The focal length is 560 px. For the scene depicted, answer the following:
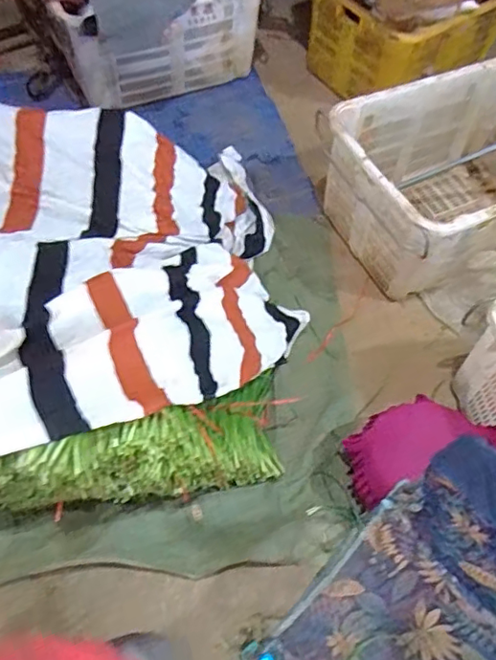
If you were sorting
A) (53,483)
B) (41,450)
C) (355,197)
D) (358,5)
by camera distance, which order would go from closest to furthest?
(41,450), (53,483), (355,197), (358,5)

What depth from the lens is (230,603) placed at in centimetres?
114.8

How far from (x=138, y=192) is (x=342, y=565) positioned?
869mm

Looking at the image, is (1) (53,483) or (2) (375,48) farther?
(2) (375,48)

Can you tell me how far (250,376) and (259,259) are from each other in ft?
1.485

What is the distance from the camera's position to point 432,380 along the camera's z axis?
143.6 cm

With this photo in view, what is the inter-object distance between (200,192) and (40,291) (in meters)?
0.584

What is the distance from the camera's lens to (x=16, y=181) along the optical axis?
3.866 feet

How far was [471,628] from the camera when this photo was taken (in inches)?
35.17

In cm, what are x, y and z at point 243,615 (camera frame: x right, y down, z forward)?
(-0.8, 56.6, 114.0)

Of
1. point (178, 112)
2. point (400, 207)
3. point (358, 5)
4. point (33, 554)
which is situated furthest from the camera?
point (178, 112)

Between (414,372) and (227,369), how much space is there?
558mm

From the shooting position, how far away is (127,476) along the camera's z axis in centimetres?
103.1

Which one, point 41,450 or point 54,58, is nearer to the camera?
point 41,450

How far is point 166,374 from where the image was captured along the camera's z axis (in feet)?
3.307

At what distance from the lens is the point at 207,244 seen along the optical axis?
131.4 centimetres

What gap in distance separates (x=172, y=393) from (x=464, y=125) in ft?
4.259

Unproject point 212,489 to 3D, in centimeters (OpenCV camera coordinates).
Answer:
(-7.9, 34.8, 124.4)

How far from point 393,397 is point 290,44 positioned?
139.3 cm

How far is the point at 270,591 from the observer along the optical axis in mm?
1159

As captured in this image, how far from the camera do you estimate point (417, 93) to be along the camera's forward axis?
148.2cm

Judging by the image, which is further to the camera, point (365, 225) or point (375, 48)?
point (375, 48)

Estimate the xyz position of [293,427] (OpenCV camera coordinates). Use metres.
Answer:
(0.108, 0.228, 1.336)
